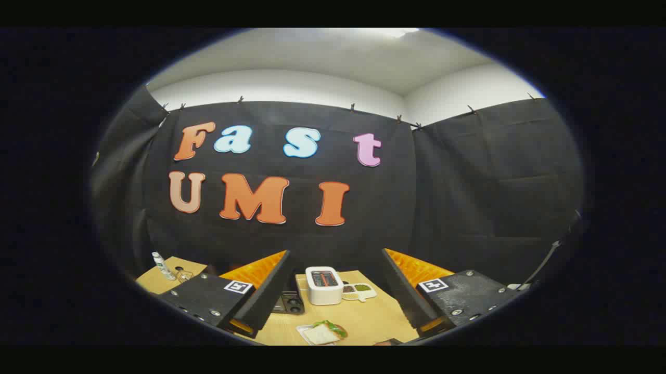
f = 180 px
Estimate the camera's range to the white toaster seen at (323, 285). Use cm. Approximately 47.4 cm
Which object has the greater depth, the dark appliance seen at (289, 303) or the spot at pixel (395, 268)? The dark appliance seen at (289, 303)
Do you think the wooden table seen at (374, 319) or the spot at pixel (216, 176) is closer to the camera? The wooden table seen at (374, 319)
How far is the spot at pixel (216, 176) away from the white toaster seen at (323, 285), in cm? Approximately 72.1 cm
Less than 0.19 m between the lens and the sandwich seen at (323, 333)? No
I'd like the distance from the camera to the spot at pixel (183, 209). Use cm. Approximately 72.0 cm
